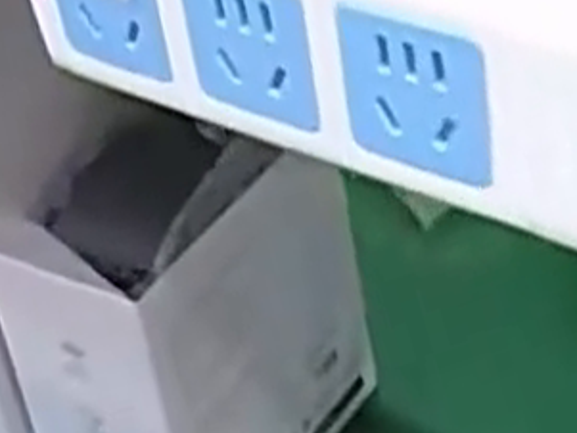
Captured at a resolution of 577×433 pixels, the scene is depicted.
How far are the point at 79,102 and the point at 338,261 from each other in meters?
0.16

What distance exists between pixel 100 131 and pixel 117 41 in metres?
0.38

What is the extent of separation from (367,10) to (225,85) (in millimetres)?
49

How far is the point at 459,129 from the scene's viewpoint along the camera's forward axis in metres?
0.28

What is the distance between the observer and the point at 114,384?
68.0 cm

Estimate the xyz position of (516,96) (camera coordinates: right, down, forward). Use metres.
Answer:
(0.041, -0.022, 0.268)

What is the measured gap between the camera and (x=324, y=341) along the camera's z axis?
78.0 cm

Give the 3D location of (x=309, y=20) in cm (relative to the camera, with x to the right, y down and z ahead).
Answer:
(0.4, -3.8, 29.3)

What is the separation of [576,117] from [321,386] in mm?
540

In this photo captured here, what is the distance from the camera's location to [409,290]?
96.5 cm

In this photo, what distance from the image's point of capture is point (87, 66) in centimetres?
34.9

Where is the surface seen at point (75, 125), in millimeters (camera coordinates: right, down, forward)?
(-100, -43, 716)

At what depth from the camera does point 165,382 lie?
673mm

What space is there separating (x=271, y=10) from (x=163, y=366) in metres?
0.38

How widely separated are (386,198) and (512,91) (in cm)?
66.2

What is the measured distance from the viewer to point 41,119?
715 millimetres

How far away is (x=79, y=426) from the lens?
71.4cm

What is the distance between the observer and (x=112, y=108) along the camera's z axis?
710 millimetres
